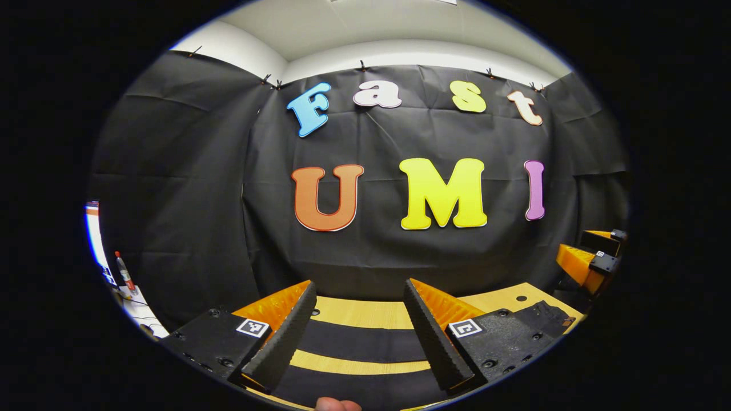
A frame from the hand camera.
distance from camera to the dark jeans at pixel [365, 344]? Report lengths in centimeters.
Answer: 34.9
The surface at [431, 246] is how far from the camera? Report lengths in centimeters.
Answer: 65.0
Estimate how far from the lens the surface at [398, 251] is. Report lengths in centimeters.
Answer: 66.5
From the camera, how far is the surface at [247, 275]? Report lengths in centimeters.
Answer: 69.6
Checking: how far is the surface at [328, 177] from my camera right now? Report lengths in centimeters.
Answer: 74.5
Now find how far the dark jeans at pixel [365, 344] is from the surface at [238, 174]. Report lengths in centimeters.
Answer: 93.0
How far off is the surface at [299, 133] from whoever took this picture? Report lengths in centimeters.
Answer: 80.2
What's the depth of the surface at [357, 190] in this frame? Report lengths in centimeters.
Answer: 71.9
